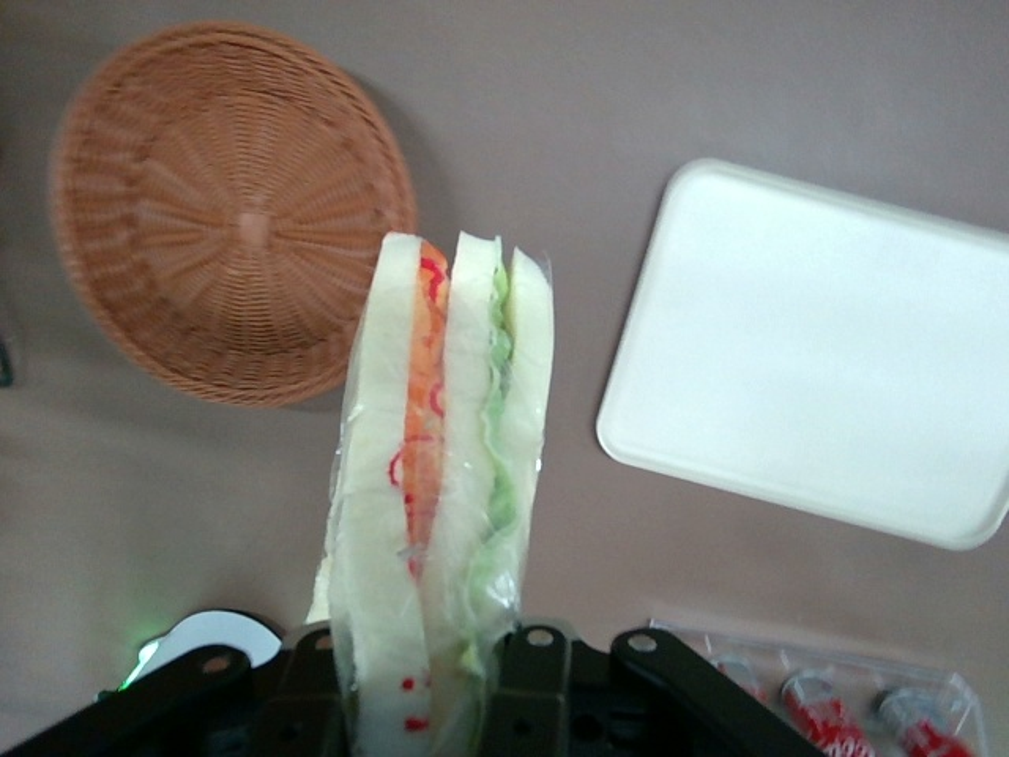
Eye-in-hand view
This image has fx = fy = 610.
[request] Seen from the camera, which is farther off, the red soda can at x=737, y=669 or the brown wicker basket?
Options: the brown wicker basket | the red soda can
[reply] the red soda can
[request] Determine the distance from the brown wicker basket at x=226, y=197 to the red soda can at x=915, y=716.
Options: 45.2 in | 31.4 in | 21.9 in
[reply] 31.4 in
